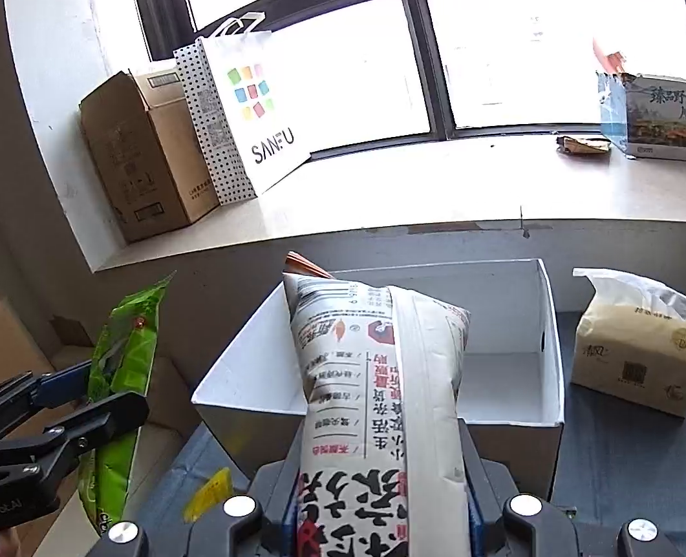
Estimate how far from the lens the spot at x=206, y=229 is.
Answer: Somewhere near 76.3 centimetres.
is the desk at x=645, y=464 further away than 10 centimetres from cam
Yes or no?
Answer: yes
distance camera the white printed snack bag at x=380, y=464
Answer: Looks like 8.2 centimetres.
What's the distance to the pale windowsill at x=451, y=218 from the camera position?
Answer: It's about 47.4 centimetres away.
